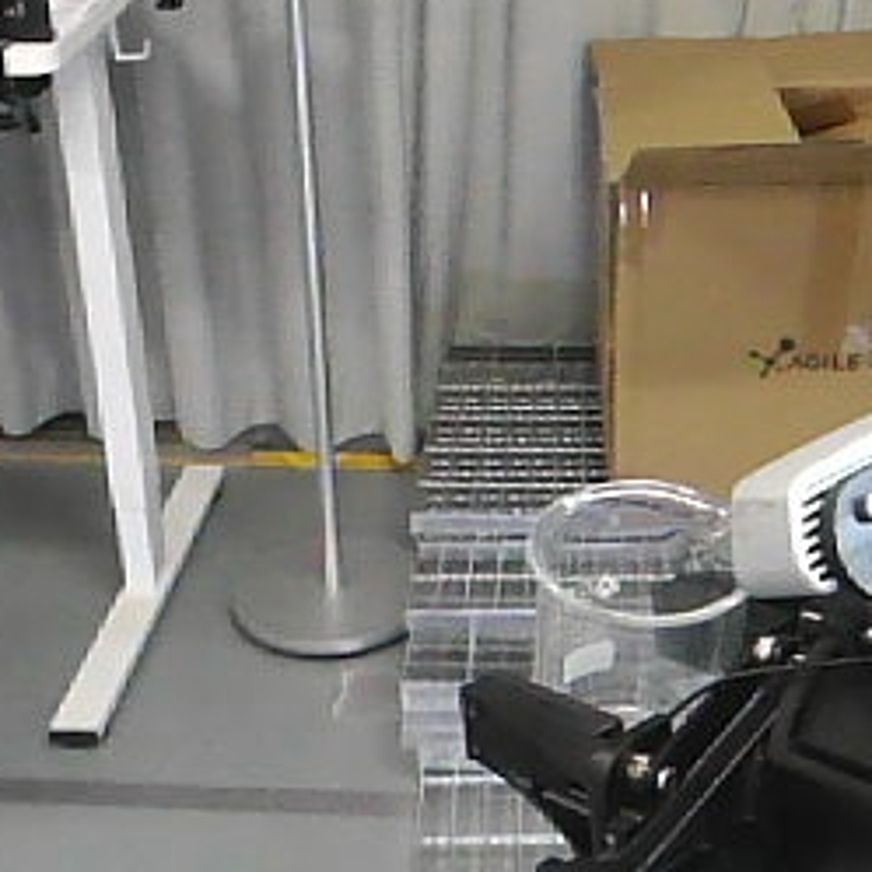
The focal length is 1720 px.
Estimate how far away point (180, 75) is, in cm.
252.4
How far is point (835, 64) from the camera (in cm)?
243.9
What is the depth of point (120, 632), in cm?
230.0
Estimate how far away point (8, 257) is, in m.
2.699
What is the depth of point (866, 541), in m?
0.320
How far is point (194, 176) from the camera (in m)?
2.612
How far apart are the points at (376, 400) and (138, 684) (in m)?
0.721
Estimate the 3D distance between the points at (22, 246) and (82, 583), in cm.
55.8
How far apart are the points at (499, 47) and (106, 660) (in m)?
1.081
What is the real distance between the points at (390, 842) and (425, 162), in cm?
107.7
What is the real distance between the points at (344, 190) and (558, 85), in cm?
37.5
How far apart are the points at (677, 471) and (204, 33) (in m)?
0.987
